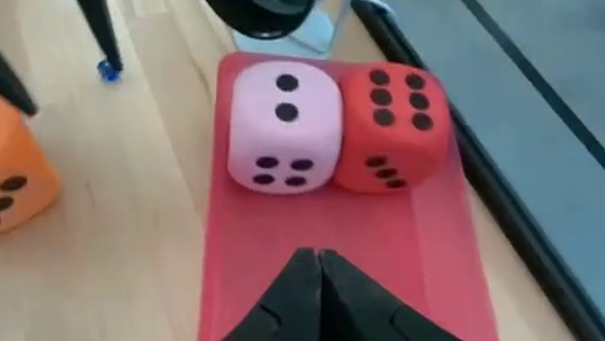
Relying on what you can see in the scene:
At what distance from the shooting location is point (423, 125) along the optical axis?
32.7cm

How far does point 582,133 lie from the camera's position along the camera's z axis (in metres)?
1.718

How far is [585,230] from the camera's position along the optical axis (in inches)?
59.30

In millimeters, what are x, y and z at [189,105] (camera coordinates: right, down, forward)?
(-103, -59, 400)

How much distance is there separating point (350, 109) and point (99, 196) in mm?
205

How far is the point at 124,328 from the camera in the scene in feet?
0.969

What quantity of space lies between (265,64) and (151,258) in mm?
169

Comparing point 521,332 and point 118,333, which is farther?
point 521,332

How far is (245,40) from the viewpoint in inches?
17.48

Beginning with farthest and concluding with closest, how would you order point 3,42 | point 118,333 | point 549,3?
1. point 549,3
2. point 3,42
3. point 118,333

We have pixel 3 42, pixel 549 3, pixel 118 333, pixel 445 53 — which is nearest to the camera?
pixel 118 333

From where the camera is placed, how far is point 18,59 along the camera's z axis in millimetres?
390

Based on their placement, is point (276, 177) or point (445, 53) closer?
point (276, 177)

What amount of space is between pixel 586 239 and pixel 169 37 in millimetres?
1541

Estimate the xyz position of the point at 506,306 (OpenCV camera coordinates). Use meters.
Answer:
(0.164, 0.110, 0.358)

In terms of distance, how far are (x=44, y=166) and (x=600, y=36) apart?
2.346 metres

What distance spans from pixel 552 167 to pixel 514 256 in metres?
1.422

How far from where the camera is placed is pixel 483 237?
15.22 inches

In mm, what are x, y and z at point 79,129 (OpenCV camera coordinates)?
(-190, -35, 367)

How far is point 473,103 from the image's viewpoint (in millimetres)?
1690

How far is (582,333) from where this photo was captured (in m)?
0.353

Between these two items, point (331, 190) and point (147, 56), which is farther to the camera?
point (147, 56)

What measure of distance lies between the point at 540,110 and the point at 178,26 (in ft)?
5.421
